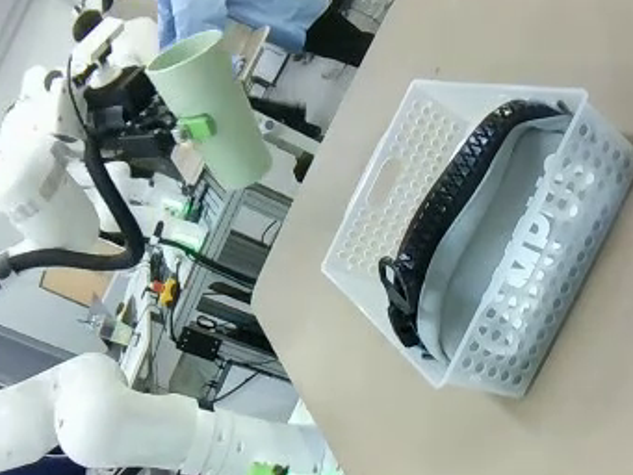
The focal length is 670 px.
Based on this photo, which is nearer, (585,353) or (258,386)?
(585,353)

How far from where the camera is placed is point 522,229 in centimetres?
40.2

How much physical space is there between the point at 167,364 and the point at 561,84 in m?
2.018

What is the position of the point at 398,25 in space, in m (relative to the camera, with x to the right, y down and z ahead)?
(0.120, -0.333, 1.012)

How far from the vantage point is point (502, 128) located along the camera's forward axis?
42.2 cm

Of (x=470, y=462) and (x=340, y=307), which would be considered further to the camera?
(x=340, y=307)

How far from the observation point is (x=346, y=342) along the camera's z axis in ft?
2.397

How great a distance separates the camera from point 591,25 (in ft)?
1.794

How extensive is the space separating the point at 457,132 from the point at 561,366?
0.316m

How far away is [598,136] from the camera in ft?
1.325

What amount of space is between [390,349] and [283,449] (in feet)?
1.274

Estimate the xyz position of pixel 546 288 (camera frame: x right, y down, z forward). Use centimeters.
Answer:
(15.2, 3.3, 42.6)

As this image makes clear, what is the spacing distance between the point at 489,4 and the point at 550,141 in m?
0.385

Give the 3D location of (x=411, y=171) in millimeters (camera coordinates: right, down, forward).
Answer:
(94, -67, 670)

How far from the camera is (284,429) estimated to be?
3.227ft

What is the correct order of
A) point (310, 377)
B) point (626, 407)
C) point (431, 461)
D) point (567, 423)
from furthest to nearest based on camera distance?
point (310, 377)
point (431, 461)
point (567, 423)
point (626, 407)

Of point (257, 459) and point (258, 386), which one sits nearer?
point (257, 459)

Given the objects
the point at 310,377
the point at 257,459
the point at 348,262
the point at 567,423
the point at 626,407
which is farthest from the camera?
the point at 257,459

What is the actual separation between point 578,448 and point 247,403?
2.063m

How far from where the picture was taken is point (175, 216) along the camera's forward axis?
2.524 m

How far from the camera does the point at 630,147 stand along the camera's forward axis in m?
0.417

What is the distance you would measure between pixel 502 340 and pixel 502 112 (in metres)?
0.152

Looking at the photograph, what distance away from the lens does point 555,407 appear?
0.410 m
